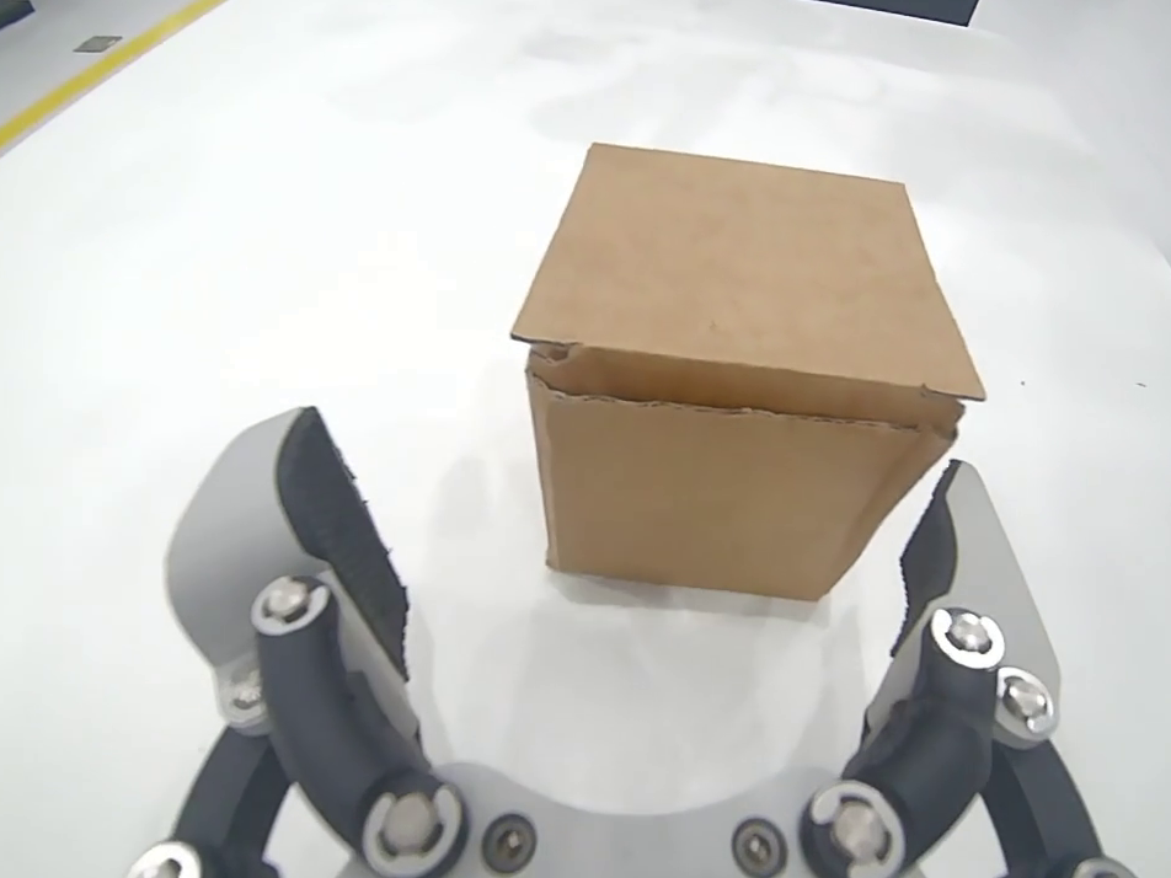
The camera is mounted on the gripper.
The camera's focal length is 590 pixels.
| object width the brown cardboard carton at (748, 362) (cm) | 7.7 |
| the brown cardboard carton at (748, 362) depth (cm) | 10.2 |
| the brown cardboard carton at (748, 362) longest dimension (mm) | 110 |
